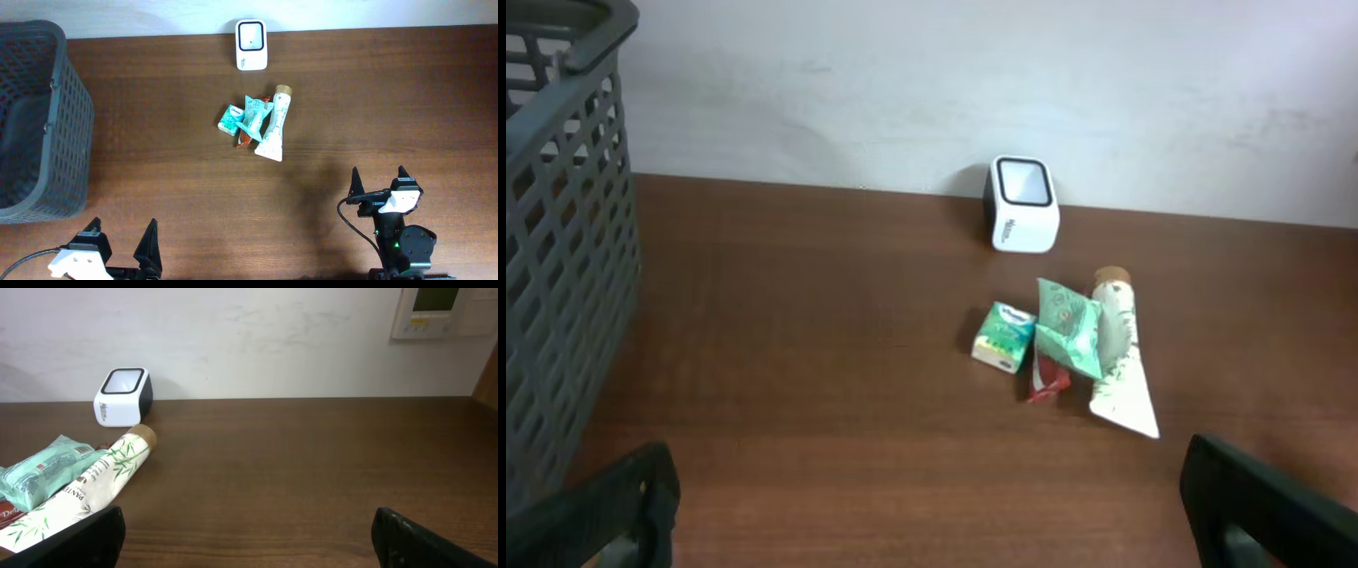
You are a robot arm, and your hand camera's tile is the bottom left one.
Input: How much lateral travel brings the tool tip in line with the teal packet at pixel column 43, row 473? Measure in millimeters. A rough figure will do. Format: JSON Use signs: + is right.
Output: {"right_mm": -241}
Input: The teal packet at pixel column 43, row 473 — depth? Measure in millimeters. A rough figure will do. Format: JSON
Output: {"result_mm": 295}
